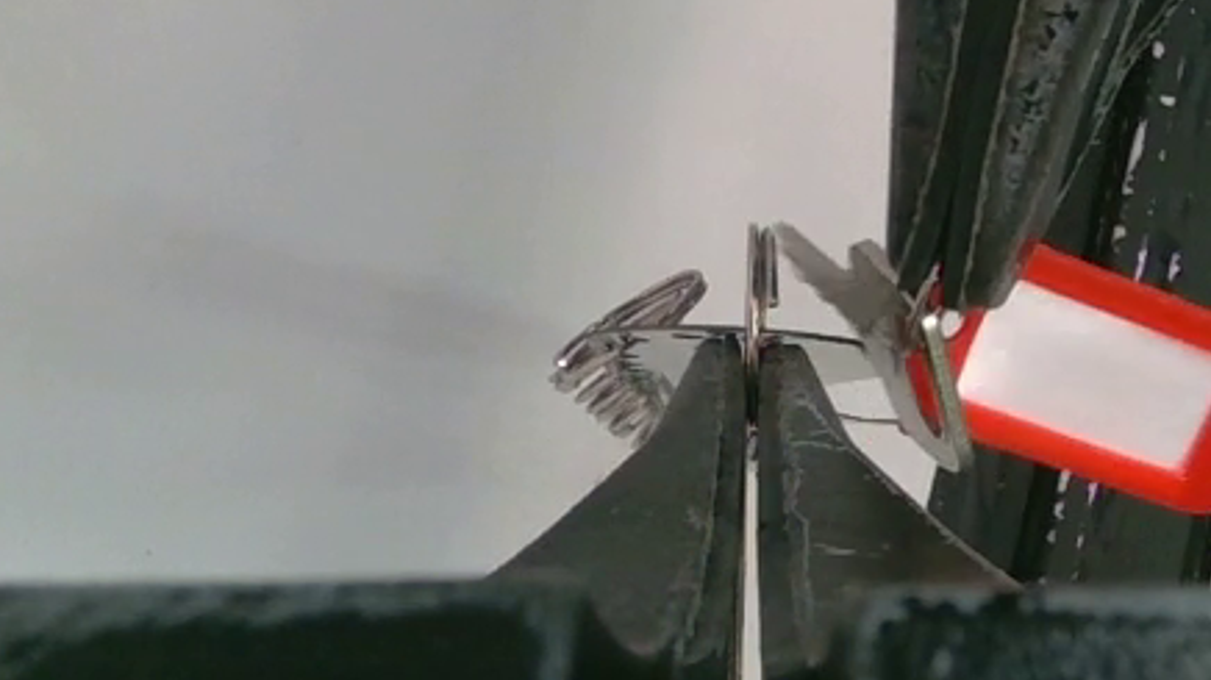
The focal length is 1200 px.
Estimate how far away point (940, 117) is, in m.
0.100
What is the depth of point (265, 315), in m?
0.387
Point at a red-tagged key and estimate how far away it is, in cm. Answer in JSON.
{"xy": [1117, 381], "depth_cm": 12.7}
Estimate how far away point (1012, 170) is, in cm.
10.0
